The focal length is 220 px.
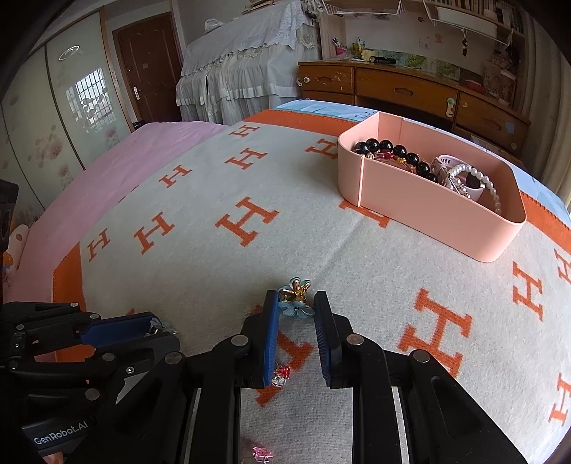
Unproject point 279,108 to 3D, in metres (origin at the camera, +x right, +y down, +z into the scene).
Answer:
(-0.023, -0.285, 0.405)

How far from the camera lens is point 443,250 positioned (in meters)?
0.13

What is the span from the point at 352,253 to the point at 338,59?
140.3 centimetres

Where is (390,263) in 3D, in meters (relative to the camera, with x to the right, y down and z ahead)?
(0.064, 0.013, 0.131)

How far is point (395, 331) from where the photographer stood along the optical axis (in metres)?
0.10

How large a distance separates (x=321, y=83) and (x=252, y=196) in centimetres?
116.9

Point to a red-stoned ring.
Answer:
[280,377]

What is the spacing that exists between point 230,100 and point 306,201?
164.1 cm

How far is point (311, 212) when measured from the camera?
0.557 feet

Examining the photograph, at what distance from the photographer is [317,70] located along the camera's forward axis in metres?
0.93

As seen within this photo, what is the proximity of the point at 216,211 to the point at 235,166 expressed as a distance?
0.08 metres

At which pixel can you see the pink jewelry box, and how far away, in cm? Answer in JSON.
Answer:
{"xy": [428, 203], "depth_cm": 12.7}

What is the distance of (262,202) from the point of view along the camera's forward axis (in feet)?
0.61

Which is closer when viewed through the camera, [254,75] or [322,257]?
[322,257]

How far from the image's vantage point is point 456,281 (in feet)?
0.37

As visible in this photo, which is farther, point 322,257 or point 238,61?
point 238,61

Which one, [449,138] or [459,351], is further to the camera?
[449,138]

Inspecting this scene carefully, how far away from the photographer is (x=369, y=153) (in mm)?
191

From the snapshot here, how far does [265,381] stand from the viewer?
2.48 inches

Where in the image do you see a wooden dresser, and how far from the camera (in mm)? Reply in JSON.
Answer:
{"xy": [410, 93], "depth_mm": 713}
